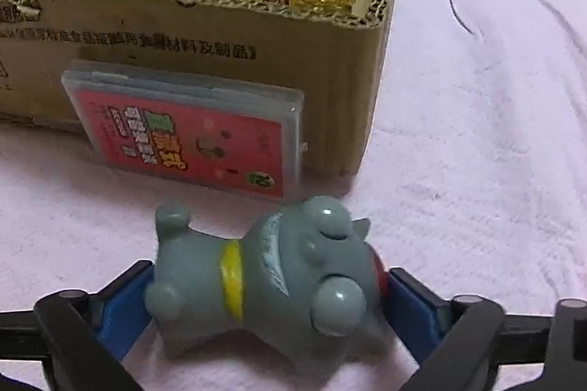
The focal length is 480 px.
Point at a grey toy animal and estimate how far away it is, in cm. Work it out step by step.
Position in the image: (304, 282)
Edge pixels: (144, 297), (385, 282)
Span in pixels = sqrt((385 - 144)**2 + (297 - 282)**2) = 241 px
True span ~ 6.3 cm
Depth = focal length * true span / span in pixels = 480 * 6.3 / 241 = 12.5 cm
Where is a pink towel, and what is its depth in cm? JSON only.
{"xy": [562, 140], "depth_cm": 19.5}
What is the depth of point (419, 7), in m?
0.257
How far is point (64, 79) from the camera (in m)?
0.159
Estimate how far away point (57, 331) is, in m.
0.077
